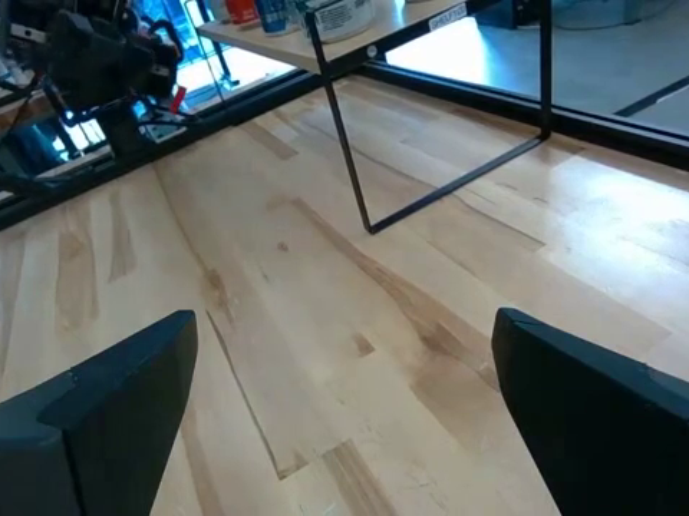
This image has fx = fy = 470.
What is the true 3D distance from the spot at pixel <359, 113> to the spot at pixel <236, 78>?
26.2 centimeters.
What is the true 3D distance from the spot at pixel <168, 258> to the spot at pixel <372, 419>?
28.5 centimeters.
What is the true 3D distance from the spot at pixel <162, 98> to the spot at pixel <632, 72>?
183.4 centimeters.
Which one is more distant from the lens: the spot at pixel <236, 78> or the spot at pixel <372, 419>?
The spot at pixel <236, 78>.
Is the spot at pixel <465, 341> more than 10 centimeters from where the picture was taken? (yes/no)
Yes.
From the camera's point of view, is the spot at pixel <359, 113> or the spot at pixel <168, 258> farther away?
The spot at pixel <359, 113>.
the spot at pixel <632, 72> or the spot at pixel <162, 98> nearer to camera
The spot at pixel <162, 98>.
